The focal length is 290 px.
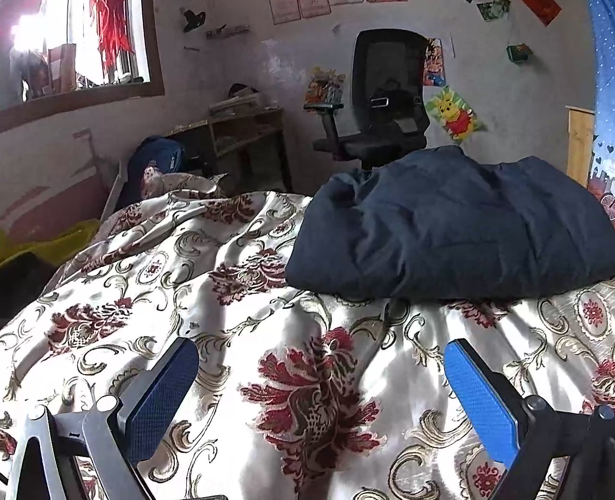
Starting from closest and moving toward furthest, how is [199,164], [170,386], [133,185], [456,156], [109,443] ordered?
[109,443], [170,386], [456,156], [133,185], [199,164]

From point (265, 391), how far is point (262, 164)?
212.7 cm

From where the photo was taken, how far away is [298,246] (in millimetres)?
359

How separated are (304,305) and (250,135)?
133.4 cm

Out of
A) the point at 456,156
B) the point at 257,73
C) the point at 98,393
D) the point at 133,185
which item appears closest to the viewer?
the point at 98,393

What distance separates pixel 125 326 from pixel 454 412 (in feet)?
1.381

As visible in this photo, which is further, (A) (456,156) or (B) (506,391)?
(A) (456,156)

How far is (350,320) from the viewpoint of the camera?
0.336m

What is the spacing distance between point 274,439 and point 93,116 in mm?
1230

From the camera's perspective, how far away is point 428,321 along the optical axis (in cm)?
33.7

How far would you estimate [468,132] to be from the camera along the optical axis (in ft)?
5.889

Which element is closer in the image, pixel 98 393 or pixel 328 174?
pixel 98 393

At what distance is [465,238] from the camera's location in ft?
1.018

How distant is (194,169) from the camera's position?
1.046 m

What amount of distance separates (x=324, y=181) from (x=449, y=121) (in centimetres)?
105.8

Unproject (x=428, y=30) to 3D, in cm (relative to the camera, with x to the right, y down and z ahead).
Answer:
(82.2, -155.2, 149.8)

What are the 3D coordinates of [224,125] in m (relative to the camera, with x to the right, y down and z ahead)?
(-0.382, -0.562, 1.209)

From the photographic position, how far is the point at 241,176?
7.030ft

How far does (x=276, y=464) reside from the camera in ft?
0.553

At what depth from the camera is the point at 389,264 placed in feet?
1.070

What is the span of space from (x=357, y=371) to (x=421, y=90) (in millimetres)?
1384

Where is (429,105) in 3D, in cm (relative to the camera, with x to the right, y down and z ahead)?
(85.2, -104.0, 177.7)

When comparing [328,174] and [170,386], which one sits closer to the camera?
[170,386]
